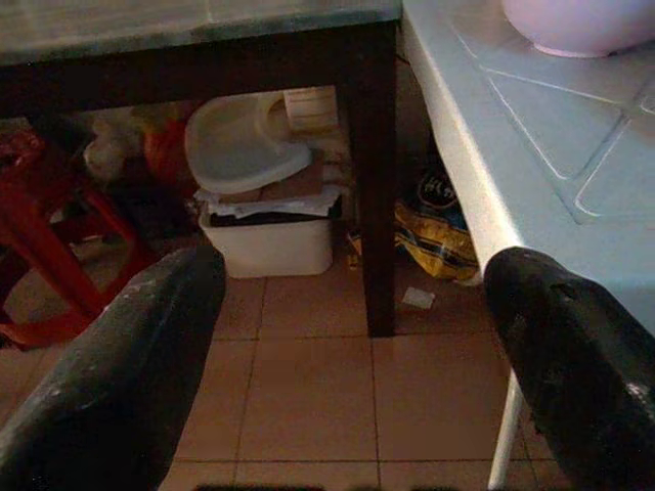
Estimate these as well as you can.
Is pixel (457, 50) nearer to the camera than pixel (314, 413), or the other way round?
Pixel (457, 50)
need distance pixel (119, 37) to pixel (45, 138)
Roughly 53.0 cm
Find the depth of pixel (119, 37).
Roughly 46.6 cm
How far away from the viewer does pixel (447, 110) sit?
Roughly 26.8 cm
